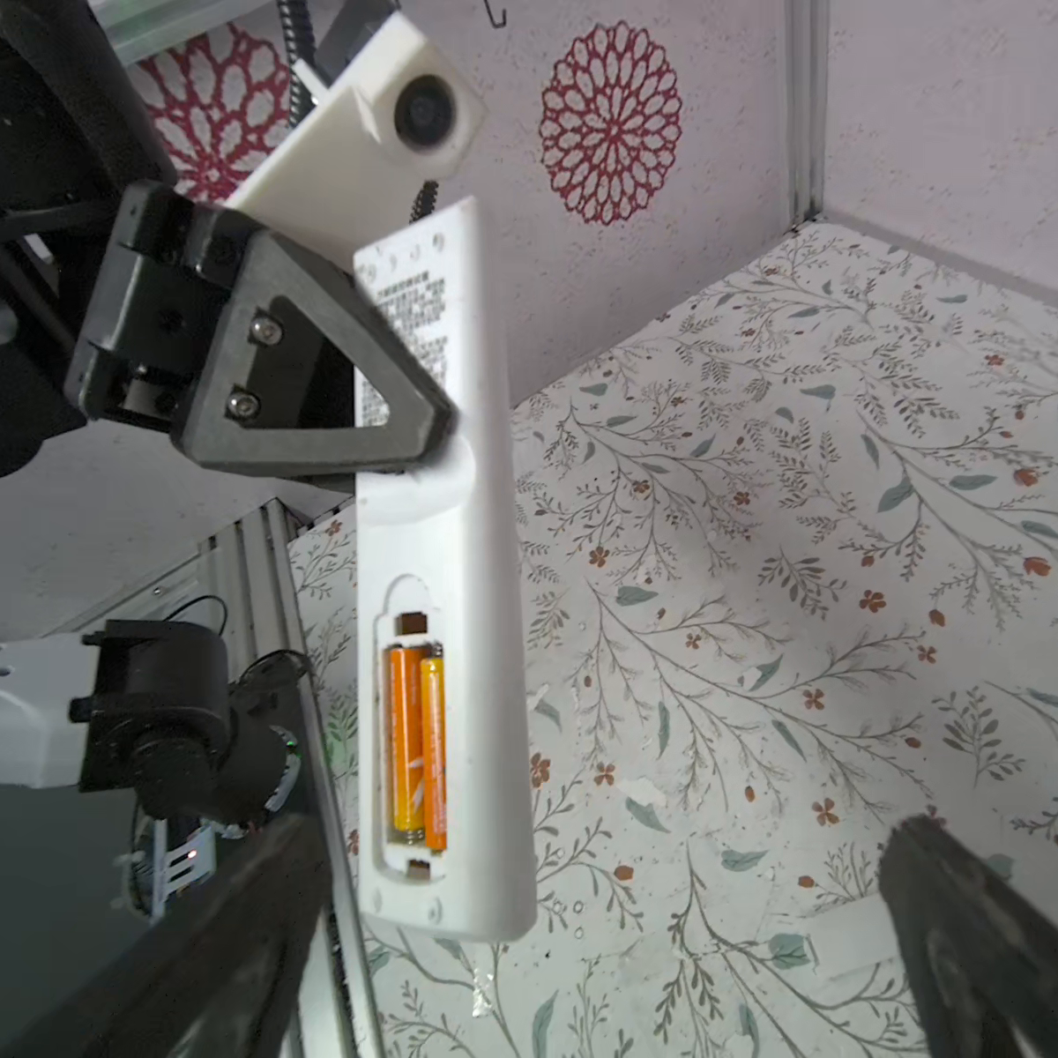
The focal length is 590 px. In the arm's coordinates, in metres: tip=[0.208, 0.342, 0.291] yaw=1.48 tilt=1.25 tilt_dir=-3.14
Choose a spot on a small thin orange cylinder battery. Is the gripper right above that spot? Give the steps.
Small thin orange cylinder battery: pixel (434, 663)
Going straight down, the gripper lands at: (760, 1031)
Gap right in the image: about -0.050 m
Gap up in the image: about 0.051 m
Image right, in the arm's axes = (cos(yaw), sin(yaw)) = (cos(1.48), sin(1.48)) = (0.091, 0.996)
Image up, in the arm's axes = (-sin(yaw), cos(yaw)) = (-0.996, 0.091)
Move = gap right * image right + gap up * image up = -0.050 * (0.091, 0.996) + 0.051 * (-0.996, 0.091) = (-0.055, -0.045) m
New position = tip + move = (0.208, 0.342) + (-0.055, -0.045) = (0.153, 0.297) m
Length of the move = sqrt((-0.055)^2 + (-0.045)^2) = 0.071 m
Lined up (within 0.02 m)? 0.071 >= 0.02, so no
